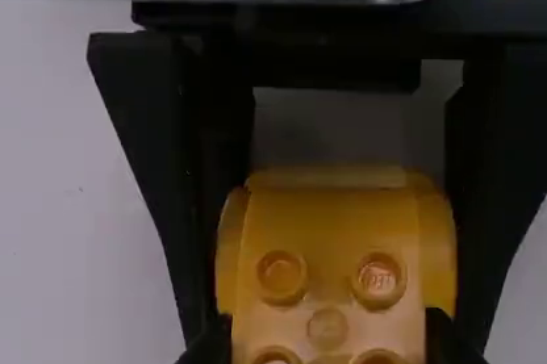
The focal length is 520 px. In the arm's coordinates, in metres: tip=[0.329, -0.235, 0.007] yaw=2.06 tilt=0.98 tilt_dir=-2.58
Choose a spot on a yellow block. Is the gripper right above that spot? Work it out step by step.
Yellow block: at (334, 258)
Spot straight below the gripper: (329, 340)
Error right in the image ~ 0.003 m
Error up in the image ~ 0.011 m
Image right, in the arm's axes = (cos(yaw), sin(yaw)) = (cos(2.06), sin(2.06)) = (-0.470, 0.883)
Image up, in the arm's axes = (-sin(yaw), cos(yaw)) = (-0.883, -0.470)
Move = error right * image right + error up * image up = 0.003 * (-0.470, 0.883) + 0.011 * (-0.883, -0.470) = (-0.011, -0.003) m
New position = tip + move = (0.329, -0.235) + (-0.011, -0.003) = (0.318, -0.238) m
Distance to move = sqrt((-0.011)**2 + (-0.003)**2) = 0.011 m
Lined up (within 0.02 m)? 0.011 < 0.02, so yes
